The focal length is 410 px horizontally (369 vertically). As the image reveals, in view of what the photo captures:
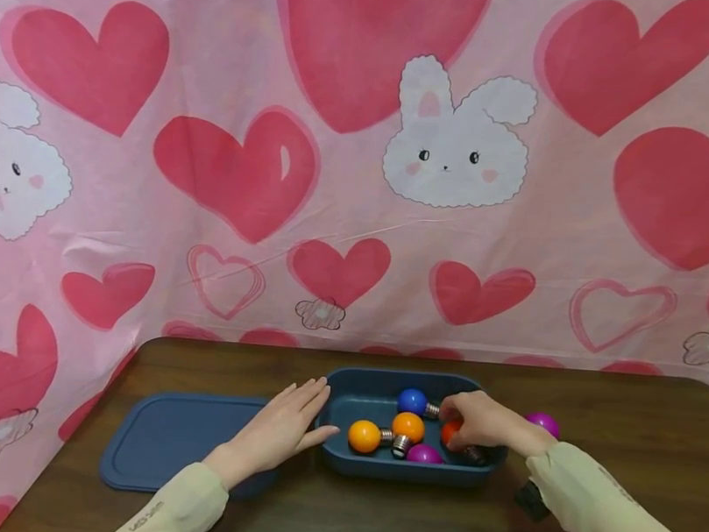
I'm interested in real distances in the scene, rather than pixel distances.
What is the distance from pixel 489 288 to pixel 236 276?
0.399 meters

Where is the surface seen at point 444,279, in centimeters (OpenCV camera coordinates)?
(13.6, 2.2, 63.7)

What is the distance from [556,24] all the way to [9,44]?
0.589 meters

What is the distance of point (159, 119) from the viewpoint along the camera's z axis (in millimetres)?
477

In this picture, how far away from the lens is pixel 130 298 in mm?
629

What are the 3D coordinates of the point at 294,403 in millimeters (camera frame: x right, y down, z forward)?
(-79, 200, 535)

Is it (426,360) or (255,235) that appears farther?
(426,360)

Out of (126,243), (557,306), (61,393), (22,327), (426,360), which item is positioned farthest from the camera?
(426,360)

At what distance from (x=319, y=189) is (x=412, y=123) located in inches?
6.00

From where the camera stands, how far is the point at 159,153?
1.670 ft

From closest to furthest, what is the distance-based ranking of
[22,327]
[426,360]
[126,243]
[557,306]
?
1. [22,327]
2. [126,243]
3. [557,306]
4. [426,360]

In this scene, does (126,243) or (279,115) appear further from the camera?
(126,243)

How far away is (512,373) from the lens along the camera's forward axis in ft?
2.428

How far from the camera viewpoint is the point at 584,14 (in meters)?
0.431

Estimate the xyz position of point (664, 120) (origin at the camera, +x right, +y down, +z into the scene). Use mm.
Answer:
(359, -189, 504)

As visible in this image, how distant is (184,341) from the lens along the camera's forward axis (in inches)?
31.42

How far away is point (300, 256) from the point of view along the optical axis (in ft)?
2.065

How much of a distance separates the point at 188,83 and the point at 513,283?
0.543 metres

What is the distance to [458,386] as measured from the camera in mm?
643

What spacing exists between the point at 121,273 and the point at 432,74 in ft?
1.762

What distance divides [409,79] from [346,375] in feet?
1.616

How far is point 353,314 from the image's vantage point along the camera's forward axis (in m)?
0.695

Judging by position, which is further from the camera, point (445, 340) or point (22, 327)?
point (445, 340)
